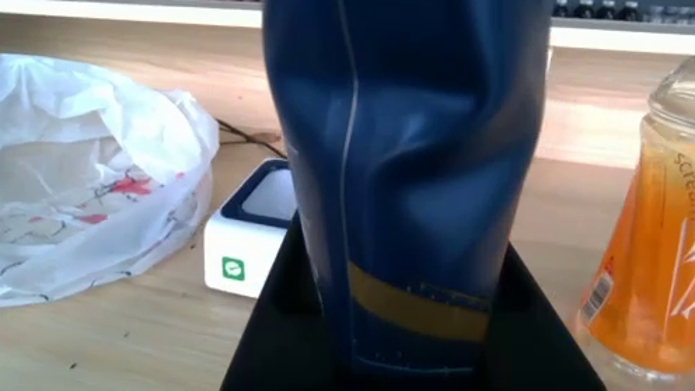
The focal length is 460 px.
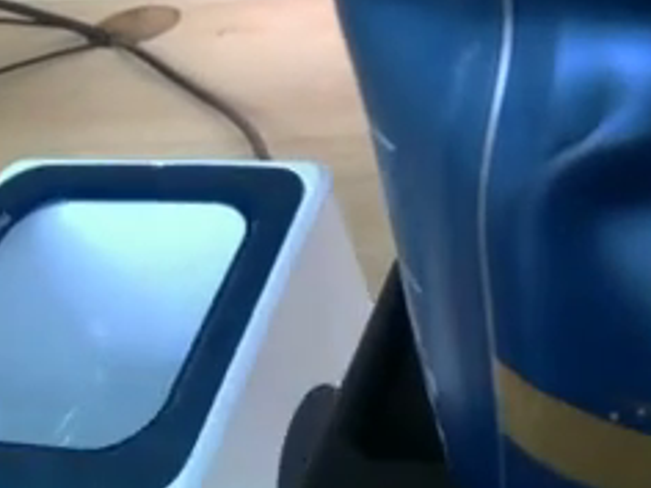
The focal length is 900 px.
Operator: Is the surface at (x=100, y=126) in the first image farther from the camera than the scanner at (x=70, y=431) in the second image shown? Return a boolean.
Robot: True
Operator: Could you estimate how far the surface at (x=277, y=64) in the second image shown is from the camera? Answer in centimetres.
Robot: 42.6
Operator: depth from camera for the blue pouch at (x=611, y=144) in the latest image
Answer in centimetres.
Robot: 4.8
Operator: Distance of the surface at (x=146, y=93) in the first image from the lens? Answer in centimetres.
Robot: 52.0
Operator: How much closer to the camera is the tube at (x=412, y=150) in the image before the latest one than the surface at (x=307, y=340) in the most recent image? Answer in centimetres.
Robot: 16.5
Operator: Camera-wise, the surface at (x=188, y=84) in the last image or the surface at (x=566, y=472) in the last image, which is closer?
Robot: surface at (x=566, y=472) in the last image
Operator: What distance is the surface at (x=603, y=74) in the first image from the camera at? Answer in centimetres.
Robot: 52.5
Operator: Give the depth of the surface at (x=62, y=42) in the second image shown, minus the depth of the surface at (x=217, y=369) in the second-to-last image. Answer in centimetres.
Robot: 21.0
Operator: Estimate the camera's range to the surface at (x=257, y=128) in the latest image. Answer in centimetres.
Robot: 38.6
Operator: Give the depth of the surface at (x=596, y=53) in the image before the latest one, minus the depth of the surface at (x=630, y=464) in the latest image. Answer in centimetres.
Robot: 45.5
